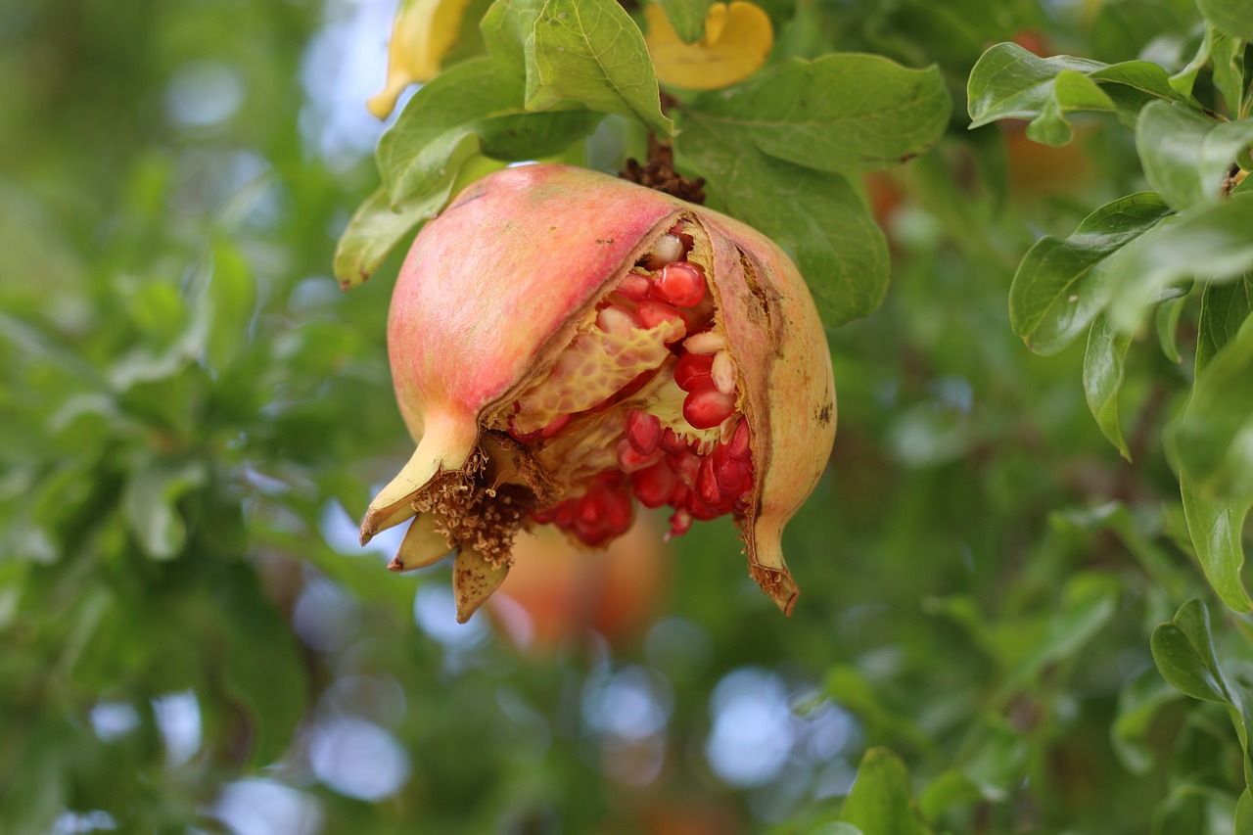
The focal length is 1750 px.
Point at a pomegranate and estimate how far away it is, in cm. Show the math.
Pixel: (598, 376)
Opposite edges: (394, 376), (831, 376)
Size in the image = 831 − 394 = 437 px
Real size ≈ 7.6 cm
Distance from the camera = focal length × real size ÷ size in the image = 1750 × 7.6 ÷ 437 = 30.4 cm
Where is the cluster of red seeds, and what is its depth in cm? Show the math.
Pixel: (645, 436)
Opposite edges: (626, 531), (690, 240)
Size in the image = √((690 − 626)² + (531 − 240)²) = 298 px
Real size ≈ 5.4 cm
Distance from the camera = focal length × real size ÷ size in the image = 1750 × 5.4 ÷ 298 = 31.7 cm
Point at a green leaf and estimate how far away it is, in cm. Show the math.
Pixel: (835, 112)
Opposite edges: (684, 110), (950, 110)
Size in the image = 950 − 684 = 266 px
Real size ≈ 5.2 cm
Distance from the camera = focal length × real size ÷ size in the image = 1750 × 5.2 ÷ 266 = 34.2 cm
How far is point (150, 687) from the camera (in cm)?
48.1
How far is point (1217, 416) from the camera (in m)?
0.259
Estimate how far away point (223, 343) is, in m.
0.450
